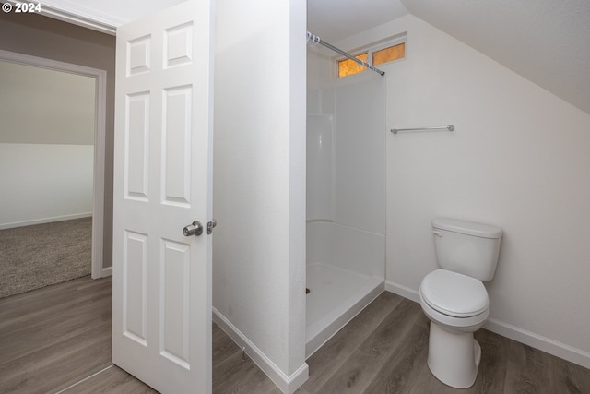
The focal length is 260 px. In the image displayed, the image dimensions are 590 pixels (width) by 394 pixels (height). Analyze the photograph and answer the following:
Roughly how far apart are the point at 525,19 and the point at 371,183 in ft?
4.97

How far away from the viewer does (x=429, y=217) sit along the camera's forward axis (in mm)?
2055

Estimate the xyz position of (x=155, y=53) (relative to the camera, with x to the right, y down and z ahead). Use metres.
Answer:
(-0.68, -0.70, 1.26)

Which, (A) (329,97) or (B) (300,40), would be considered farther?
(A) (329,97)

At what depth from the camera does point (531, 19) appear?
3.27 ft

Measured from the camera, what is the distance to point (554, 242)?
5.12ft

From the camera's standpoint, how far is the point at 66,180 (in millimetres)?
4711

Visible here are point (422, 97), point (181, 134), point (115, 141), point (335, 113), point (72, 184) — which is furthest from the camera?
point (72, 184)

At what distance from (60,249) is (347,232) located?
11.7 feet

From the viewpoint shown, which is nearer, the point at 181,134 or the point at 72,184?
the point at 181,134

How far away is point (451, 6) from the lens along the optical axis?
1.41m

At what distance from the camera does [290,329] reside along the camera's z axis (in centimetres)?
134

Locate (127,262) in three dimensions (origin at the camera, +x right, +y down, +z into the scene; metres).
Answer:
(-0.91, 0.35, 1.41)

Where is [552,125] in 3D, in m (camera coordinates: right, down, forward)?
(1.52, -0.42, 1.53)

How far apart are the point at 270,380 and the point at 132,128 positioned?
1.53 meters

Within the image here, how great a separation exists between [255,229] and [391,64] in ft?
5.95

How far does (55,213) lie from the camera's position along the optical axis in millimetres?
4633

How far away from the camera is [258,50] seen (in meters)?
1.41

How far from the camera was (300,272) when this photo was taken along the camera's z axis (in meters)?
1.39

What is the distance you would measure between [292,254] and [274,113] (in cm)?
73

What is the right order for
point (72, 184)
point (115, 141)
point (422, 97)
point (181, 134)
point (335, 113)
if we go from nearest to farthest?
point (181, 134)
point (115, 141)
point (422, 97)
point (335, 113)
point (72, 184)

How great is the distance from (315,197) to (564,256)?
6.26ft

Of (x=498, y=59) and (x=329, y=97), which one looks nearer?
(x=498, y=59)
